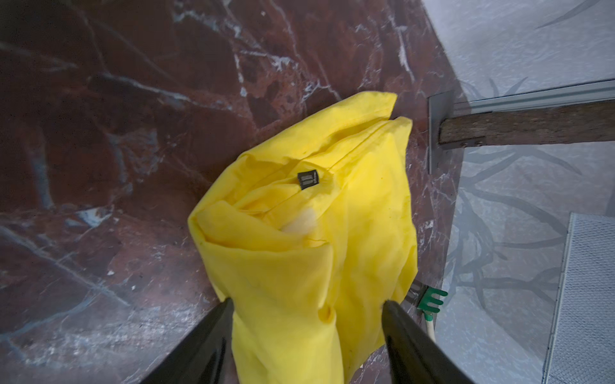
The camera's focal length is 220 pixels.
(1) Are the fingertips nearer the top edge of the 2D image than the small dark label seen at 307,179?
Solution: No.
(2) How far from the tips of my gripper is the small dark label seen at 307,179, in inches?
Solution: 5 in.
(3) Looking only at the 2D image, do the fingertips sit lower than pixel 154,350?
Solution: No.
